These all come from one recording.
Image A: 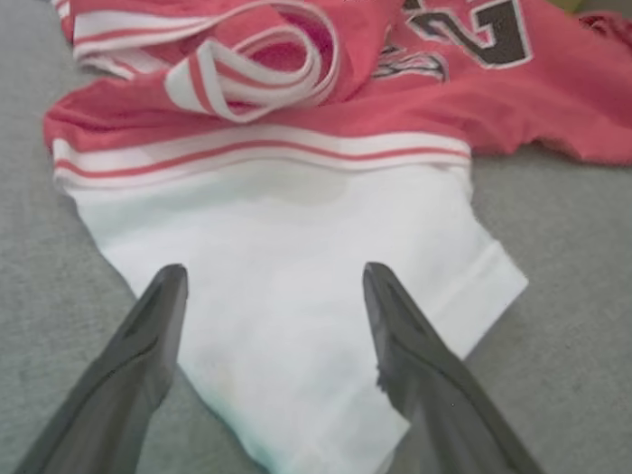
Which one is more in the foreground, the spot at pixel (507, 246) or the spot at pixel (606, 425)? The spot at pixel (606, 425).
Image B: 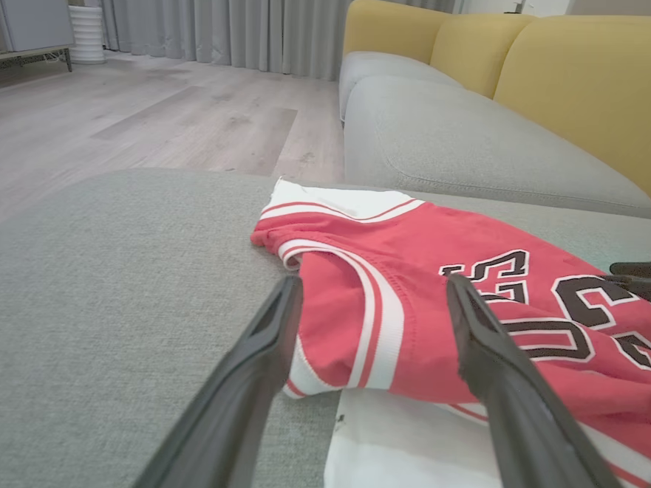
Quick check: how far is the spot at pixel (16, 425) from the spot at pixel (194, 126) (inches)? Around 71.2 in.
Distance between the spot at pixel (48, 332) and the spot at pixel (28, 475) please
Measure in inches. Around 3.2 in.
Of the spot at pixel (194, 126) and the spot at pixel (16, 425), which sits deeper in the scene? The spot at pixel (194, 126).
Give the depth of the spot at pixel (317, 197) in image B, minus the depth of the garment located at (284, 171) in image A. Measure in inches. 6.5 in.
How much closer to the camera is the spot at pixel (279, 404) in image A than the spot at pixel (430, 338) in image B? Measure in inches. 1.8 in.
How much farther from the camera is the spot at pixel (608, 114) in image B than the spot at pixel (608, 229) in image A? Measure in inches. 23.7 in.
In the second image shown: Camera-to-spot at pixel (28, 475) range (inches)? Around 5.6 in.
